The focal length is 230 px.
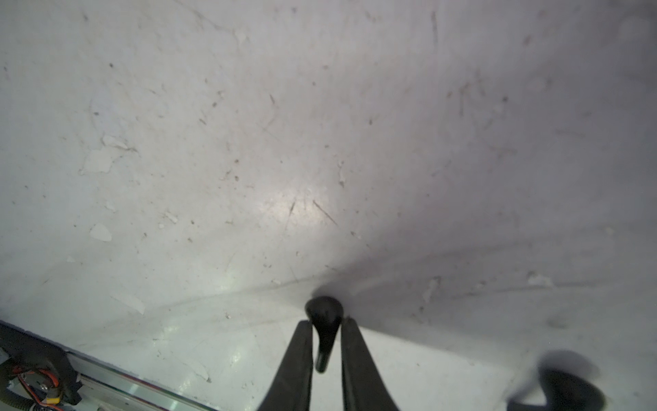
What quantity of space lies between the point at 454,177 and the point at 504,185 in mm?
14

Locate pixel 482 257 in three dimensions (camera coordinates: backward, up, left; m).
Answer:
(-0.077, -0.018, -0.053)

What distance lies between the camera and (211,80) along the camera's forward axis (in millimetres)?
80

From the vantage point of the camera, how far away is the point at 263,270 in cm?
10.5

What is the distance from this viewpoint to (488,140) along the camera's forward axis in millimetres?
65

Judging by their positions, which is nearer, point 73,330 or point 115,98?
point 115,98

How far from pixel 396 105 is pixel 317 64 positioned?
2.6 cm

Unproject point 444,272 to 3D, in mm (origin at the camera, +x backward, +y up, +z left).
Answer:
(-82, -25, -43)

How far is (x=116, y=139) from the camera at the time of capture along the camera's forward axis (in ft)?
0.33

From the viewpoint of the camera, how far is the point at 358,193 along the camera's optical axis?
0.08 metres

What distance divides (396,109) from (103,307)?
0.708ft

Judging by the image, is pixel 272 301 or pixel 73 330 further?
pixel 73 330

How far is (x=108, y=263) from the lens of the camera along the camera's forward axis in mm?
137

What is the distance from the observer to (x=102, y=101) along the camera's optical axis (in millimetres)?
95

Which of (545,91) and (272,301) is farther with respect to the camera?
(272,301)

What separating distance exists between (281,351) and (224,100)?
0.12 metres

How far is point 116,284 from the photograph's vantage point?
14.2cm
